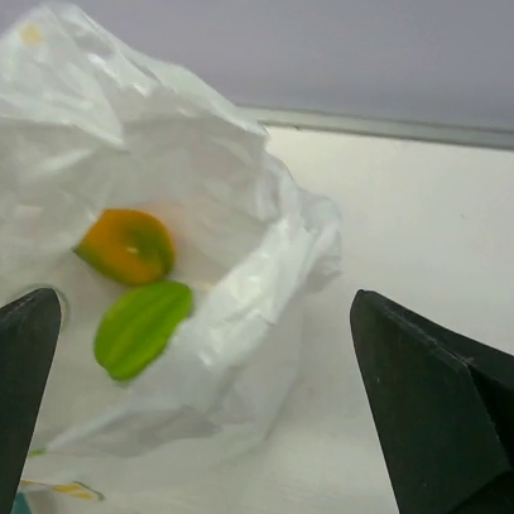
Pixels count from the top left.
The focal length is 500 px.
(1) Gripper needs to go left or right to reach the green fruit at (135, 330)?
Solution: Left.
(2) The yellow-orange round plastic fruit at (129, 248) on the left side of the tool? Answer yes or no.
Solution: Yes.
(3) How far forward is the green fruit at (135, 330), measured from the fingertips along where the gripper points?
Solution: 122 mm.
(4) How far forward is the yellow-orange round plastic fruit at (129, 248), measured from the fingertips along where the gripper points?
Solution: 185 mm.
